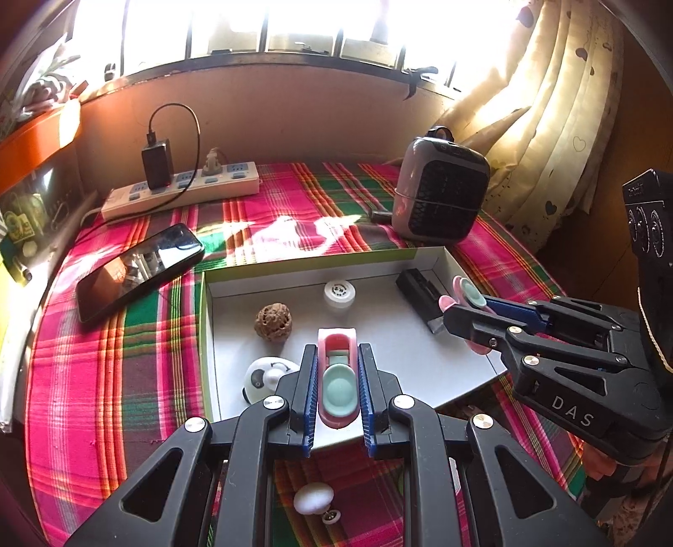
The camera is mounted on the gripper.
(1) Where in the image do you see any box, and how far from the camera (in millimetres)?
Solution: 294,263, 216 millimetres
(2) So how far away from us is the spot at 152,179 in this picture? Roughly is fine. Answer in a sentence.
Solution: From the viewpoint of this photo, the spot at 152,179 is 278 millimetres away.
